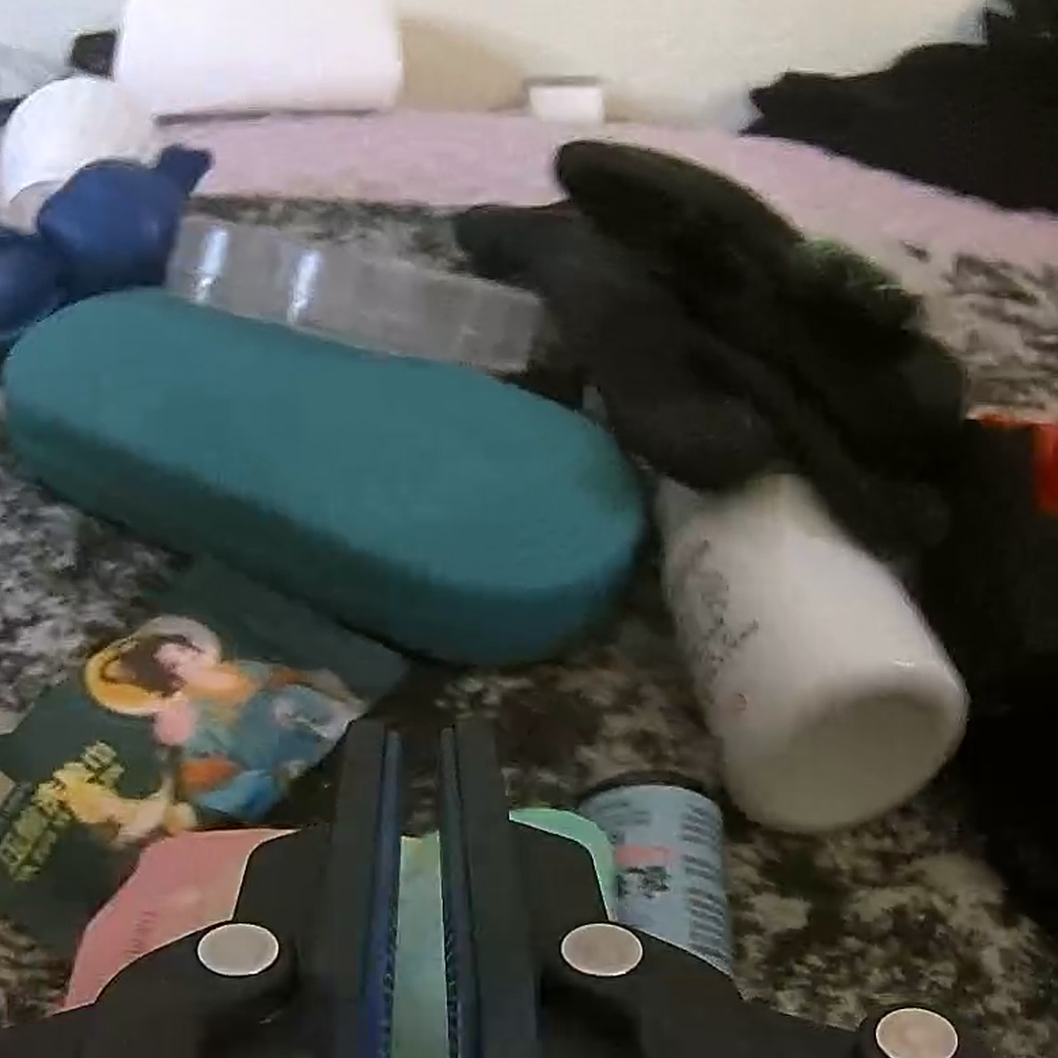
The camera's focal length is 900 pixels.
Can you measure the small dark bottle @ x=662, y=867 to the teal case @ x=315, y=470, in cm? 10.2 cm
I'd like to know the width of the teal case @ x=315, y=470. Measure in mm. 58 mm
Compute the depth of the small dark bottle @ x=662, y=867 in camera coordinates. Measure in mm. 113 mm
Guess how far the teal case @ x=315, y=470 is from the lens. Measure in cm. 18.0 cm
